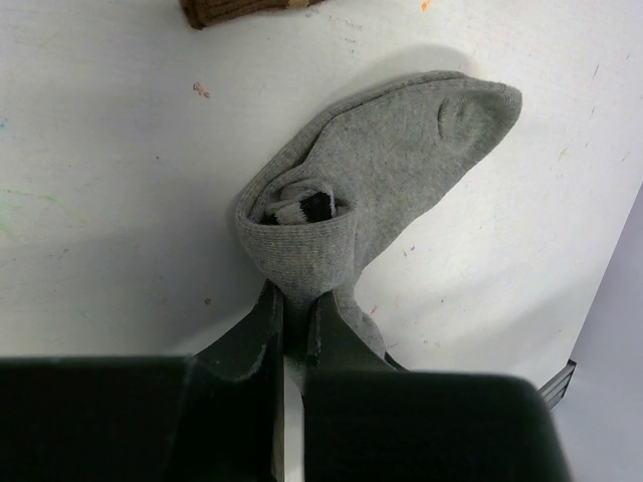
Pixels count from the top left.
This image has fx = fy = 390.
Operator: Depth check: is pixel (611, 372) in front of pixel (20, 167) from the camera's point of view? Yes or no?
Robot: no
Operator: Tell me the distance between pixel (618, 43) and pixel (20, 167).
Robot: 397 millimetres
Operator: At what distance from the camera does pixel (618, 43) appear?
Robot: 305 millimetres
Operator: How far does pixel (564, 275) lie from the point of view of this shot?
Robot: 435 millimetres
Operator: Does pixel (93, 144) sit beyond the 50 millimetres mark from the camera? Yes or no?
Robot: yes
Operator: How far is pixel (611, 372) located from pixel (31, 146)?
Robot: 777 millimetres
Operator: From pixel (93, 144), how far is pixel (564, 275)?
Robot: 472 millimetres
